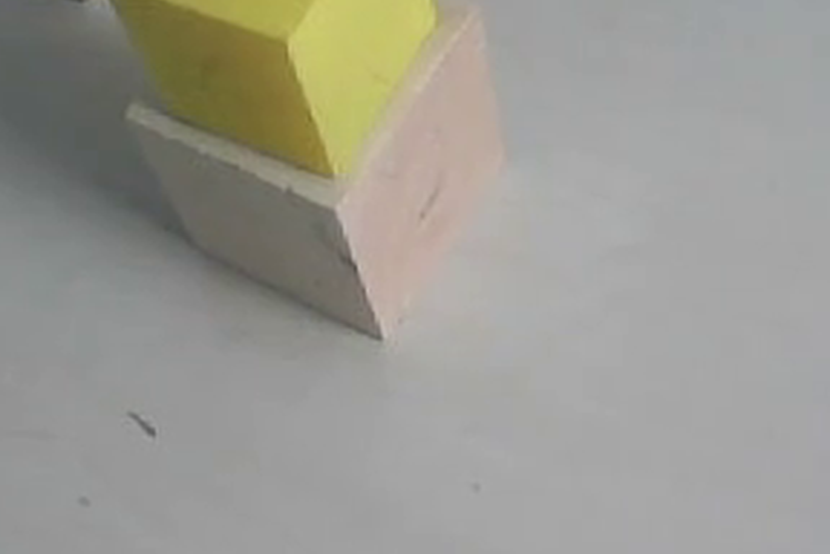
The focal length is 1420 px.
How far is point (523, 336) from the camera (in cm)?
46.0
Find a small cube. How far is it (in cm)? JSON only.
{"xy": [341, 243], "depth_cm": 41.7}
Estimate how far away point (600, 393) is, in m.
0.446
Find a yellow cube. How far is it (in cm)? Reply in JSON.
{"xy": [278, 47], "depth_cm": 35.4}
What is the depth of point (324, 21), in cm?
36.2
